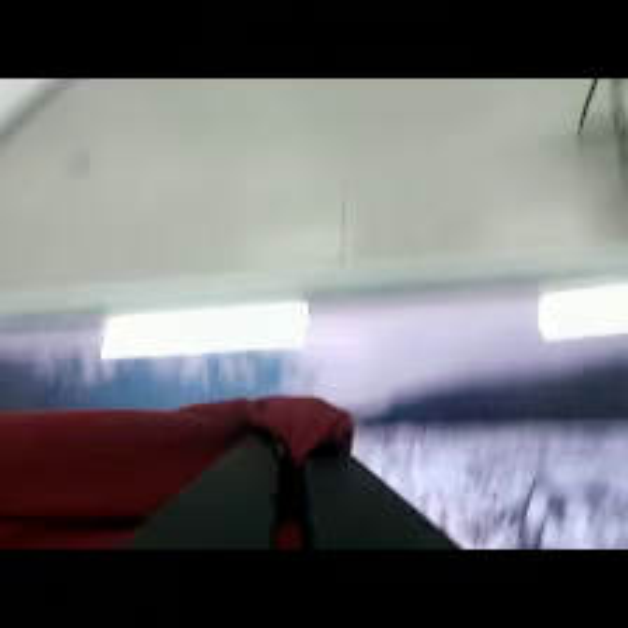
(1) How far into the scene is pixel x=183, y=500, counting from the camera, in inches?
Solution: 4.3 in
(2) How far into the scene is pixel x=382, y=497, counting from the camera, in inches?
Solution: 4.6 in
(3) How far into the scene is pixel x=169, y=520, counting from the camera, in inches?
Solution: 4.1 in
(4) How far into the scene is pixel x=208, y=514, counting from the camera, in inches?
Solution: 4.2 in
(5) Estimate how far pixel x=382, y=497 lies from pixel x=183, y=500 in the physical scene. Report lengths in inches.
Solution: 1.4 in
